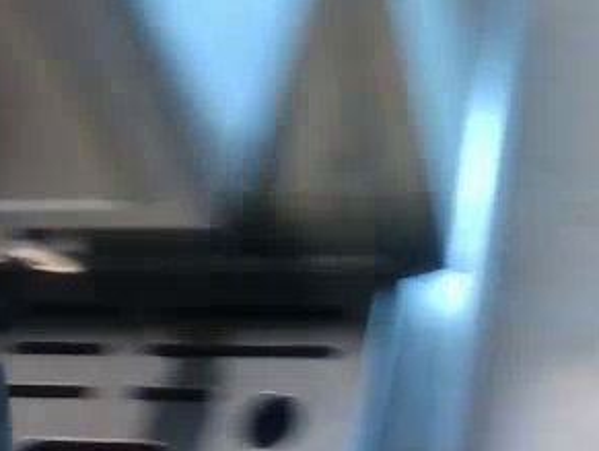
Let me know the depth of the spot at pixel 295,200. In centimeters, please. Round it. 40 cm.
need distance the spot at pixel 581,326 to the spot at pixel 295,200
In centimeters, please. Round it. 12 cm.
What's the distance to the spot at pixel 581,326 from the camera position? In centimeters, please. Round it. 45 cm.
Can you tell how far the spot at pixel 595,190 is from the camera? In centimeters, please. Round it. 48 cm.
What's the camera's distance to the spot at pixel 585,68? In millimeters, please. 518 mm.
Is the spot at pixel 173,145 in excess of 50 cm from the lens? No.
